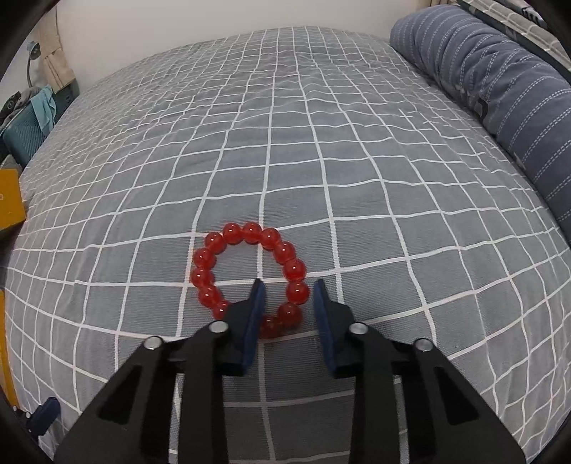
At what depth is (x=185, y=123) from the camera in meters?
0.261

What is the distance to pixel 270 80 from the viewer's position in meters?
0.348

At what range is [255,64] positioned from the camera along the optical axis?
1.390 ft

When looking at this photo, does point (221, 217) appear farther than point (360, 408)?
Yes

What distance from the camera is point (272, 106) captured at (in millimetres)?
274

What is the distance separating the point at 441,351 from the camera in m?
0.093

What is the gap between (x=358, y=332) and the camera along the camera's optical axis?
0.072 metres

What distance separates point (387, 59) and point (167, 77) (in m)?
0.653

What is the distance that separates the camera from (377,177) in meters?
0.180

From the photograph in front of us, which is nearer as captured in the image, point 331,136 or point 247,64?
point 331,136

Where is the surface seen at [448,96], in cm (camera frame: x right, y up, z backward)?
(39.8, 34.3, -36.9)

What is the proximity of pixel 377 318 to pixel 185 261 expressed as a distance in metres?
0.125

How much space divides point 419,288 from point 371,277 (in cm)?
3.4

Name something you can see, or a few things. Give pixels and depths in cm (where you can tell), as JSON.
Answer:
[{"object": "blue striped pillow", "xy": [499, 89]}, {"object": "red bead bracelet", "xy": [232, 231]}, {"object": "grey checked bedsheet", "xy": [285, 143], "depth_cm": 21.4}]

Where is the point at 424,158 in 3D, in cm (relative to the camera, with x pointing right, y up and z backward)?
(14.5, 8.1, -20.0)

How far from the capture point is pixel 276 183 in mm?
177

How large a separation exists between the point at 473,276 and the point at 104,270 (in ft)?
0.935

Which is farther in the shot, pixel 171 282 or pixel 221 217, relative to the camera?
pixel 221 217
